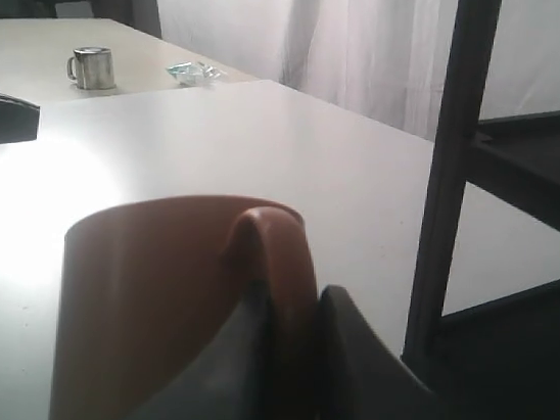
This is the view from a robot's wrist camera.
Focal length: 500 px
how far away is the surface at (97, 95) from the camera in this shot Estimated at 1115 mm.
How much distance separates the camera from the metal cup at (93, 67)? 1109 mm from the camera.
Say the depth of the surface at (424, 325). The depth is 358 mm.
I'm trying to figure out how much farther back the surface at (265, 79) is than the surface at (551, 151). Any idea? Close to 1040 mm.
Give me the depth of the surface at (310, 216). It's 592 mm away.
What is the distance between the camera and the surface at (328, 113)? Its depth is about 996 mm.
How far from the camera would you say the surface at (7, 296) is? Depth: 462 mm.
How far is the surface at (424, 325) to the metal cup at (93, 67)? ~989 mm
